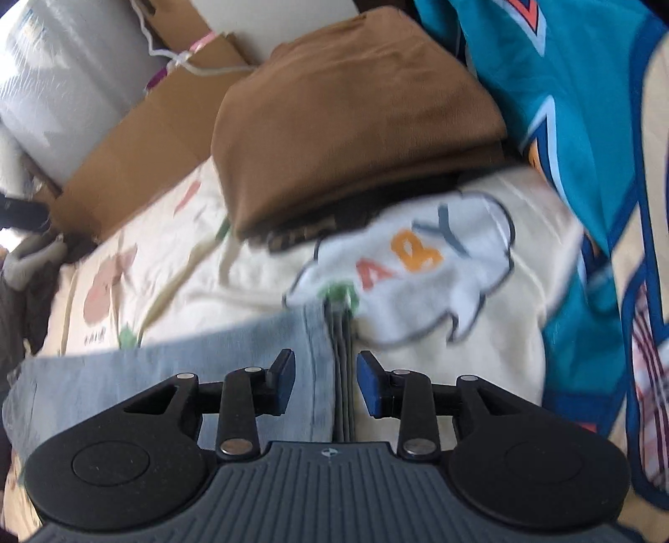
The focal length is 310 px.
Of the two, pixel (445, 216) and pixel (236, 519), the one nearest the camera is pixel (236, 519).
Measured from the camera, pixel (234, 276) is 0.297 m away.
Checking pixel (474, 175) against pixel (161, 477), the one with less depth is pixel (161, 477).
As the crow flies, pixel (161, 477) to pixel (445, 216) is 0.230 m.
